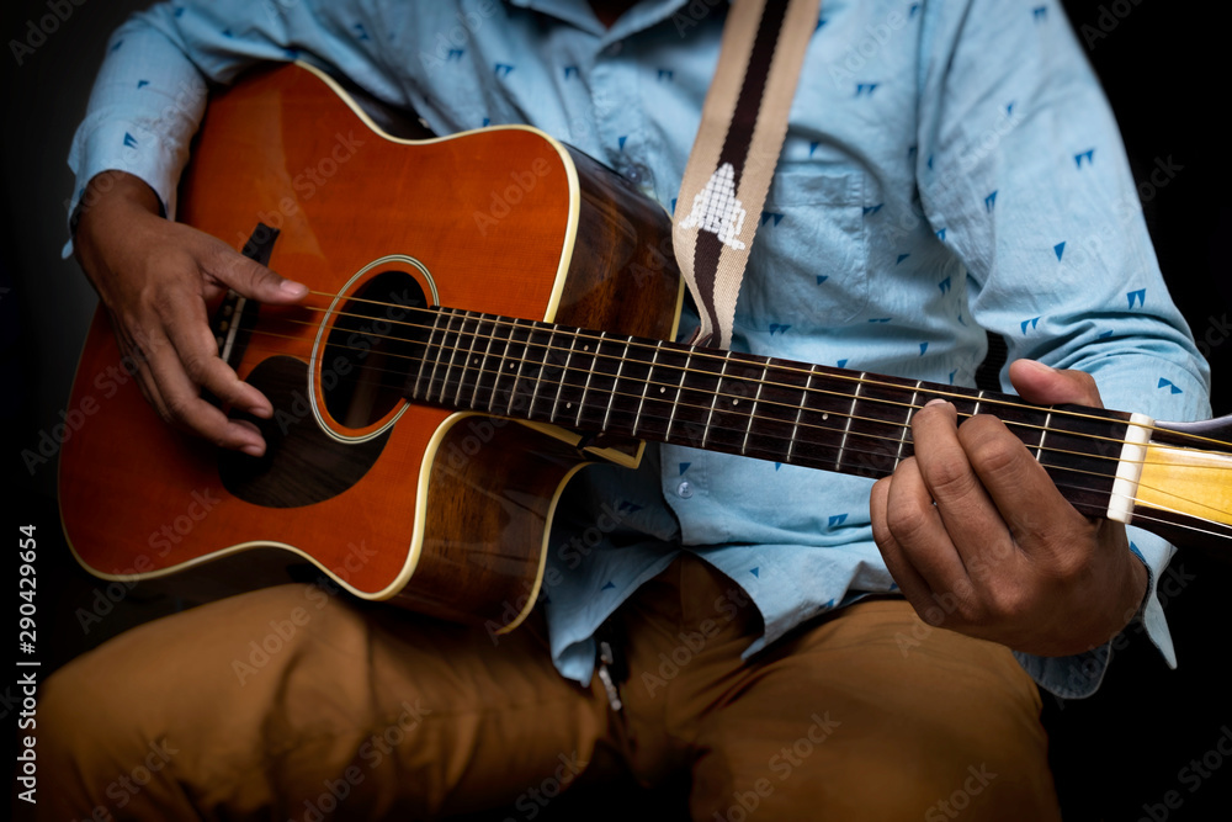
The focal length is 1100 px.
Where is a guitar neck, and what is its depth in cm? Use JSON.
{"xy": [734, 402], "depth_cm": 52.3}
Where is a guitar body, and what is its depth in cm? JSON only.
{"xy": [365, 435], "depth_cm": 64.3}
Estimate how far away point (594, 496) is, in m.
0.729
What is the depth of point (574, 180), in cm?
62.7
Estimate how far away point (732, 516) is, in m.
0.671
